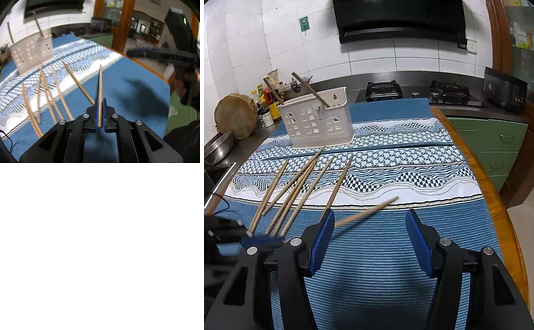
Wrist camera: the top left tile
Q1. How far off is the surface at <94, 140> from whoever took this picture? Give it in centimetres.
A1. 11.8cm

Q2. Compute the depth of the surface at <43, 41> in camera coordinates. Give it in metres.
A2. 0.205m

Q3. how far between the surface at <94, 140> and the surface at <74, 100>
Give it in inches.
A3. 4.1in

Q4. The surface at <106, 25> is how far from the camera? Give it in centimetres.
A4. 91.6cm

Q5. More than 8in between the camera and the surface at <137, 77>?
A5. Yep

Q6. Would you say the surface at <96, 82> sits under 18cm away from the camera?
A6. Nope

